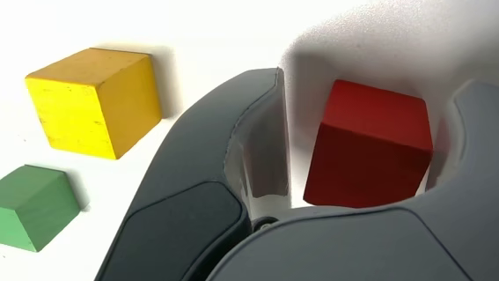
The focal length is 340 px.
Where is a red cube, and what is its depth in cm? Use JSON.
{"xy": [370, 143], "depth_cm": 11.7}
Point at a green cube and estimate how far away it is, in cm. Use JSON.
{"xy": [35, 205], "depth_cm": 22.8}
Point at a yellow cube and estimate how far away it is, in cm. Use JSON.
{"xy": [92, 102], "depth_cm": 15.0}
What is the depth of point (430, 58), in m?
0.140
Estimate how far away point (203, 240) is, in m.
0.064
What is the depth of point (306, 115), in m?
0.169
